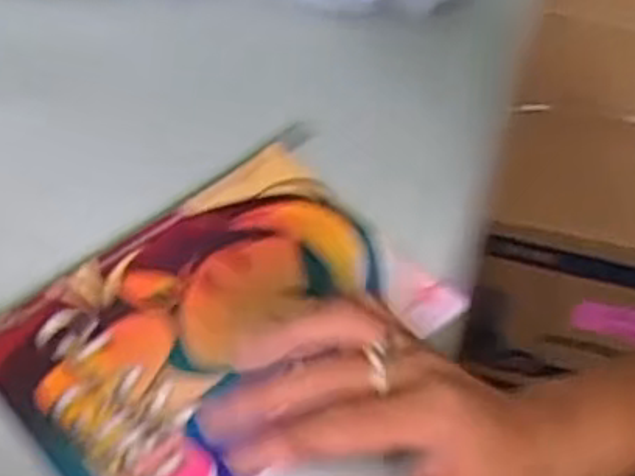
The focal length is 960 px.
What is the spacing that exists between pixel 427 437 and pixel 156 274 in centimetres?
18.7

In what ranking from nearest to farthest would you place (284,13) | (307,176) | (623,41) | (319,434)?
(319,434) < (307,176) < (284,13) < (623,41)

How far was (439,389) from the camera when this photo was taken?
1.141ft

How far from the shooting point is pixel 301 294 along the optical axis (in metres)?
0.469

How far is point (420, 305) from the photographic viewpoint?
18.24 inches

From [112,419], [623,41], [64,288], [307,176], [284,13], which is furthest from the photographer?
[623,41]

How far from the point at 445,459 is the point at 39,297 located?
22.5cm

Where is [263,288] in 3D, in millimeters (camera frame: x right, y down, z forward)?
(-26, 25, 471)

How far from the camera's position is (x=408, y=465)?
35.7cm

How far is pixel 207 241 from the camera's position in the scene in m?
0.491

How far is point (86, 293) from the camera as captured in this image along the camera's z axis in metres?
0.474

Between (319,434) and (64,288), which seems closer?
(319,434)

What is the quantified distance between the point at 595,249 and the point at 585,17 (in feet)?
1.150

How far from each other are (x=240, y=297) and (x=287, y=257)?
35mm

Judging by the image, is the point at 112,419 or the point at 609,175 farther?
the point at 609,175

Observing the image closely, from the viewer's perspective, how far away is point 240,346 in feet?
1.468

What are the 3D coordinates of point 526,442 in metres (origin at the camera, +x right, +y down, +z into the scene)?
(0.081, 0.079, 0.369)

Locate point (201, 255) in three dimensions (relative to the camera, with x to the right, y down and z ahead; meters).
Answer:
(-0.059, 0.009, 0.485)

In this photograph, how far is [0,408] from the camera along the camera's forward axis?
0.431 metres

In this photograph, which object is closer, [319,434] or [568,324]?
[319,434]

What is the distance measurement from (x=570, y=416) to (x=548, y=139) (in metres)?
0.668

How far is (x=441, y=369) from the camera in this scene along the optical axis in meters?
0.358

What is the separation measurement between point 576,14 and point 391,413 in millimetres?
915
